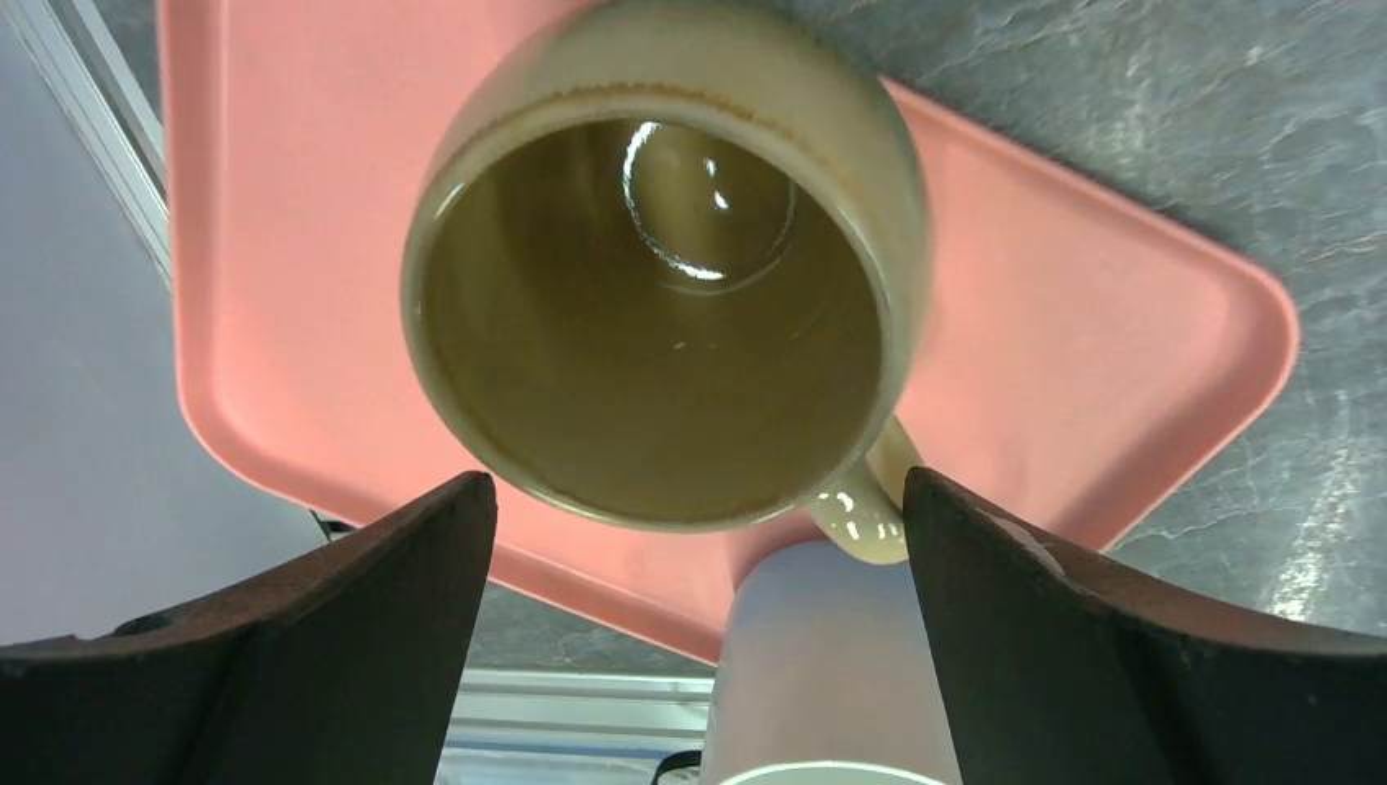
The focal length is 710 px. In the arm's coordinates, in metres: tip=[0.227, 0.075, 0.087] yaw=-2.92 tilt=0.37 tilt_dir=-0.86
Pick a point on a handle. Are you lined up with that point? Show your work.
Handle: at (854, 511)
Where the gripper would land: (695, 483)
Error right in the image ≈ 0.034 m
Error up in the image ≈ -0.010 m
Image right, in the arm's axes = (cos(yaw), sin(yaw)) = (cos(-2.92), sin(-2.92)) = (-0.976, -0.220)
Image up, in the arm's axes = (-sin(yaw), cos(yaw)) = (0.220, -0.976)
Move = error right * image right + error up * image up = 0.034 * (-0.976, -0.220) + (-0.010) * (0.220, -0.976) = (-0.035, 0.002) m
New position = tip + move = (0.227, 0.075) + (-0.035, 0.002) = (0.192, 0.077) m
Distance to move = sqrt((-0.035)^2 + 0.002^2) = 0.035 m
Lined up (within 0.02 m)? 0.035 >= 0.02, so no
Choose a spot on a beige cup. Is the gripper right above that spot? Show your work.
Beige cup: at (666, 282)
Where the gripper would land: (695, 483)
Error right in the image ≈ -0.021 m
Error up in the image ≈ 0.018 m
Image right, in the arm's axes = (cos(yaw), sin(yaw)) = (cos(-2.92), sin(-2.92)) = (-0.976, -0.220)
Image up, in the arm's axes = (-sin(yaw), cos(yaw)) = (0.220, -0.976)
Move = error right * image right + error up * image up = -0.021 * (-0.976, -0.220) + 0.018 * (0.220, -0.976) = (0.024, -0.013) m
New position = tip + move = (0.227, 0.075) + (0.024, -0.013) = (0.251, 0.062) m
Distance to move = sqrt(0.024^2 + (-0.013)^2) = 0.027 m
Lined up (within 0.02 m)? 0.027 >= 0.02, so no
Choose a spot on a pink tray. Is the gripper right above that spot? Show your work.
Pink tray: at (1109, 350)
Where the gripper would land: (695, 483)
Error right in the image ≈ 0.105 m
Error up in the image ≈ -0.002 m
Image right, in the arm's axes = (cos(yaw), sin(yaw)) = (cos(-2.92), sin(-2.92)) = (-0.976, -0.220)
Image up, in the arm's axes = (-sin(yaw), cos(yaw)) = (0.220, -0.976)
Move = error right * image right + error up * image up = 0.105 * (-0.976, -0.220) + (-0.002) * (0.220, -0.976) = (-0.103, -0.021) m
New position = tip + move = (0.227, 0.075) + (-0.103, -0.021) = (0.124, 0.054) m
Distance to move = sqrt((-0.103)^2 + (-0.021)^2) = 0.105 m
Lined up (within 0.02 m)? 0.105 >= 0.02, so no
